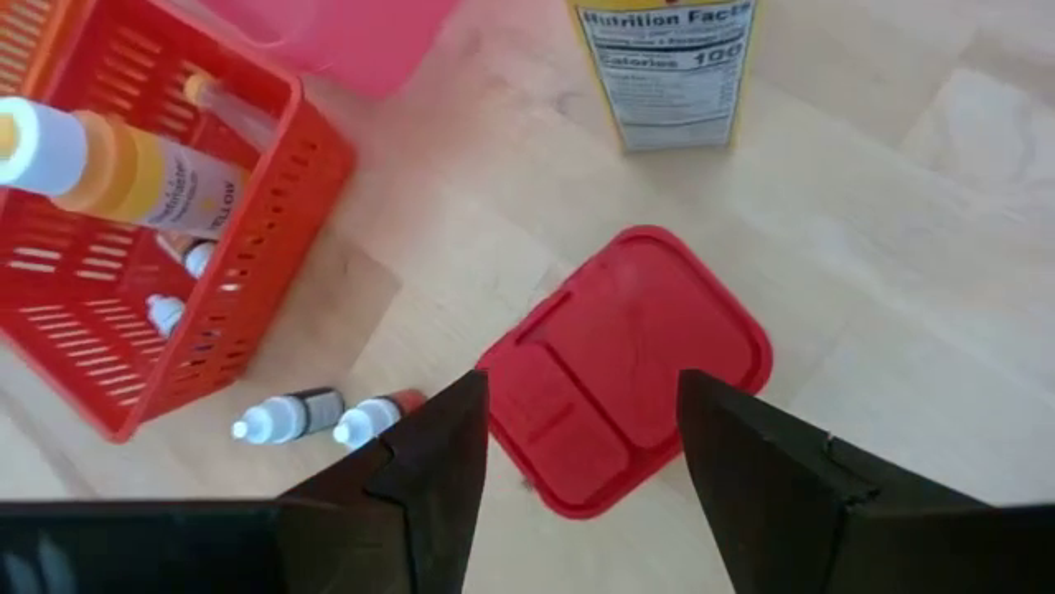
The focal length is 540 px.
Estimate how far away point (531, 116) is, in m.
0.219
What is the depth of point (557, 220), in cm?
21.4
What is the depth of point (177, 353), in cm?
19.8
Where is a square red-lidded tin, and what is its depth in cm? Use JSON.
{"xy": [635, 353], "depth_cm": 12.7}
